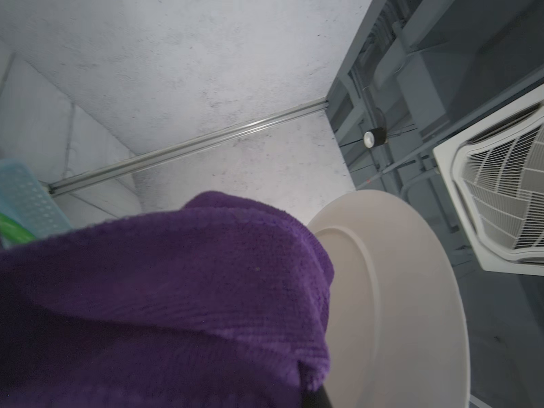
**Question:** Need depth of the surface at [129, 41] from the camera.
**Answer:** 0.417 m

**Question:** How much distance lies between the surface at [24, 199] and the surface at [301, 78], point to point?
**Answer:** 0.727 m

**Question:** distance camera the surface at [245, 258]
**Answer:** 0.069 m

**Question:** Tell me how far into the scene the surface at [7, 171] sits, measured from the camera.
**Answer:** 0.473 m

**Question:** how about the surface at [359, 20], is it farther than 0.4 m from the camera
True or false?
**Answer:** true

